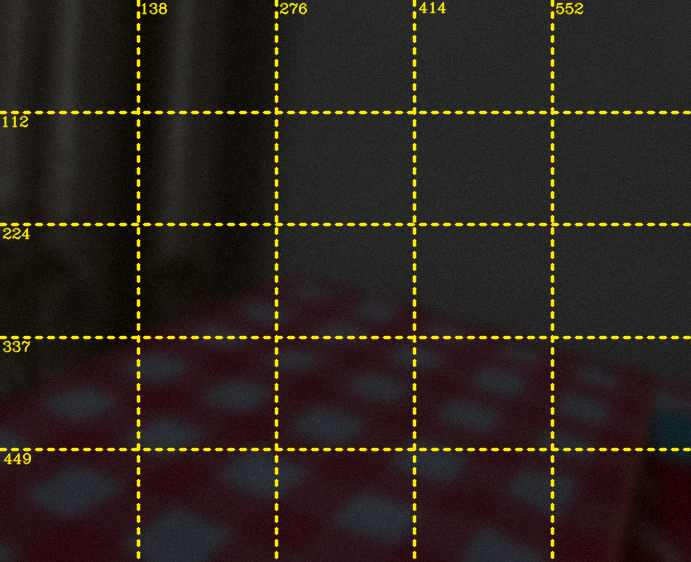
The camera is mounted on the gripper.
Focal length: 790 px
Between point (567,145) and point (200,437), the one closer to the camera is point (200,437).
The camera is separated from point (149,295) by 66.5 cm.
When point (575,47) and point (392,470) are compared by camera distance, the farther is point (575,47).
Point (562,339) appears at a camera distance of 61.2 cm.
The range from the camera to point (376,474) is 35.4 cm.
